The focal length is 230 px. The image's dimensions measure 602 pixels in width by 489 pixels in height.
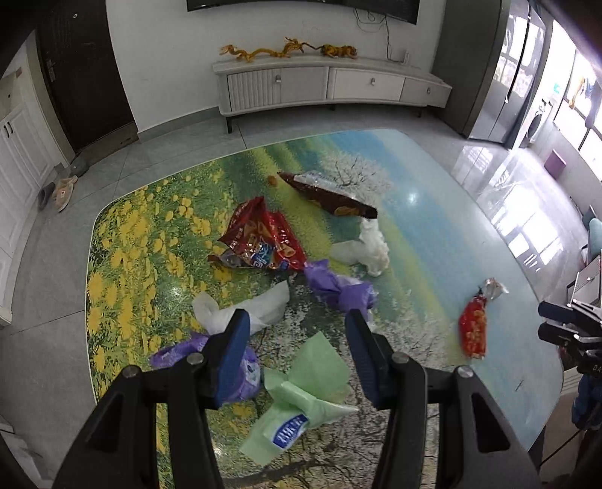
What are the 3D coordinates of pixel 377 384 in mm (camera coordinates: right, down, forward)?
(27, 45, 66)

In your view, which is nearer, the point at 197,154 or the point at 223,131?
the point at 197,154

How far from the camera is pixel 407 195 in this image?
0.286m

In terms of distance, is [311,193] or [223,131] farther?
[223,131]

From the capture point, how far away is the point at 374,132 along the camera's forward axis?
372mm

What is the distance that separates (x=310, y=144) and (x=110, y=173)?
1.462 m

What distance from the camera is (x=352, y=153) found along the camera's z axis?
1.077 feet

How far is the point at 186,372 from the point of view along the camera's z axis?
6.5cm

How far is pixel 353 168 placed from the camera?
12.15 inches

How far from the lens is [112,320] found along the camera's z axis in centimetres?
18.6

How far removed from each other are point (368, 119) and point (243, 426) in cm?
169.2

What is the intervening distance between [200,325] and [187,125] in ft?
5.171

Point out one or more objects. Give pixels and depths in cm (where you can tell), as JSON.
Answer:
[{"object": "white bag", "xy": [266, 306], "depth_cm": 18.4}, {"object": "green wrapper", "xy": [301, 395], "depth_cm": 13.1}, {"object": "brown snack bag", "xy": [331, 196], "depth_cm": 24.1}, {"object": "purple bag", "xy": [241, 372]}, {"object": "TV cabinet", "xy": [331, 87], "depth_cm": 113.2}, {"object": "red snack bag", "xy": [260, 241], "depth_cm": 20.6}]

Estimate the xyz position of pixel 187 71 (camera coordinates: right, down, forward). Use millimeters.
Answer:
(-667, -1105, 956)

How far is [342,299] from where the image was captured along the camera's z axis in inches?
7.07

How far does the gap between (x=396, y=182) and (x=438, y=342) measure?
0.220m

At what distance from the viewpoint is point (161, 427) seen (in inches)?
5.38

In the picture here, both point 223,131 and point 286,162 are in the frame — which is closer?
point 286,162
